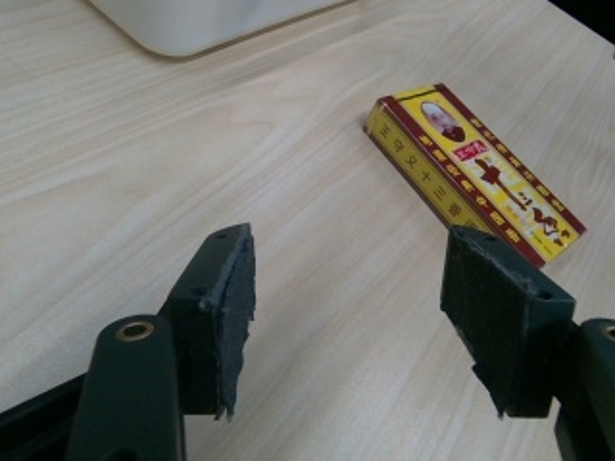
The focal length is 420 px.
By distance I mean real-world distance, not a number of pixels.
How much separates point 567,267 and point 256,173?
0.18 m

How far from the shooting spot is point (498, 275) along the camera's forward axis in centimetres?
7.8

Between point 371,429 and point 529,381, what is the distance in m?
0.09

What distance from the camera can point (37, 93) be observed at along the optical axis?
192 mm

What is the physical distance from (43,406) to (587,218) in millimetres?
302

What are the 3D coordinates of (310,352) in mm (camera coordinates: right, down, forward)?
(1, 48, 162)

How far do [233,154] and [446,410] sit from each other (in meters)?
0.15

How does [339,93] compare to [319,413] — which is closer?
[319,413]

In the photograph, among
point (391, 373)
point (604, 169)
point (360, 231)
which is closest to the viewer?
point (391, 373)

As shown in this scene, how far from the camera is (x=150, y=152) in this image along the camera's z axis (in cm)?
19.2

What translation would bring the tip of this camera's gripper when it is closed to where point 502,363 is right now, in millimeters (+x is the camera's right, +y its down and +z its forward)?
(25, 17, -37)

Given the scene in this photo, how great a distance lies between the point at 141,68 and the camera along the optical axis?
220 mm

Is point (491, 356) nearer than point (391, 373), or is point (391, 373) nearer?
point (491, 356)

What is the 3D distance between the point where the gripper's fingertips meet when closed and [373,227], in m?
0.10

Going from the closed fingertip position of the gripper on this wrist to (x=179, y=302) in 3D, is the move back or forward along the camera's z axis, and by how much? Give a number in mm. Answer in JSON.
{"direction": "back", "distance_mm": 42}

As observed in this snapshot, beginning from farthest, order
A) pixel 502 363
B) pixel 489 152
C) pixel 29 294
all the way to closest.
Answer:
pixel 489 152
pixel 29 294
pixel 502 363

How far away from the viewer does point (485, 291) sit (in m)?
0.08

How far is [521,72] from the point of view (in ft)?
1.16

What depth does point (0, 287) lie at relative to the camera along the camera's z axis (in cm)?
14.3

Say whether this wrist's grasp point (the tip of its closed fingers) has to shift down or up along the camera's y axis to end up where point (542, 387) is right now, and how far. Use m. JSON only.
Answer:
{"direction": "down", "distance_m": 0.020}

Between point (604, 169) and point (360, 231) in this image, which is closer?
point (360, 231)

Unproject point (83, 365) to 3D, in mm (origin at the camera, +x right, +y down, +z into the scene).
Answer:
(-73, 44, 137)

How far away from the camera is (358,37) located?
303 mm

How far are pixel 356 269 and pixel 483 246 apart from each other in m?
0.10

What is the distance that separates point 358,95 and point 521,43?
0.743 feet

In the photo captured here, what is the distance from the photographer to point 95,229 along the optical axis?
0.16 m

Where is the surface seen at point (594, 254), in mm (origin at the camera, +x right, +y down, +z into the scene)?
(173, 14, 247)
